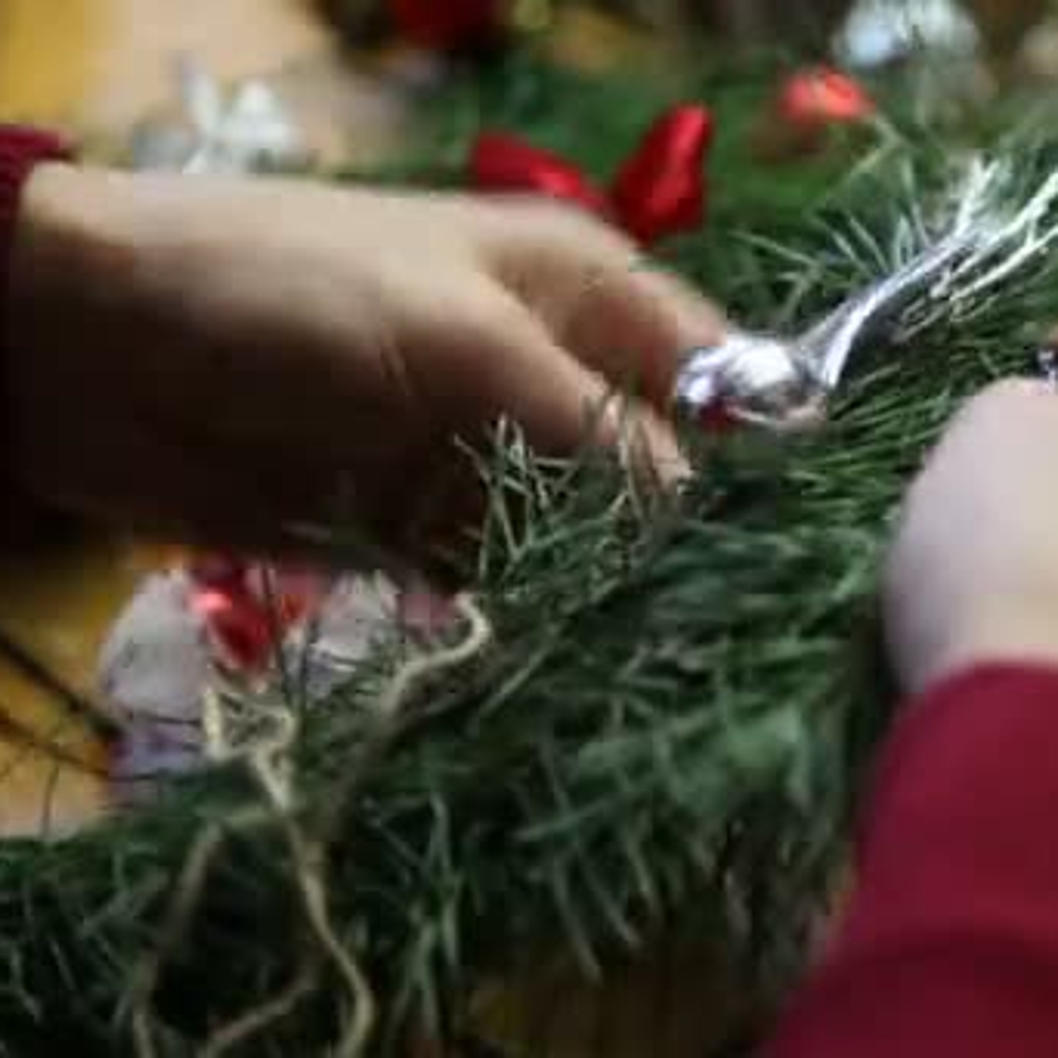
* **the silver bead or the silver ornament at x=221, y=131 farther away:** the silver ornament
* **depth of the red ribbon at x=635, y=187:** 107 centimeters
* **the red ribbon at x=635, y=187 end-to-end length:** 7 centimeters
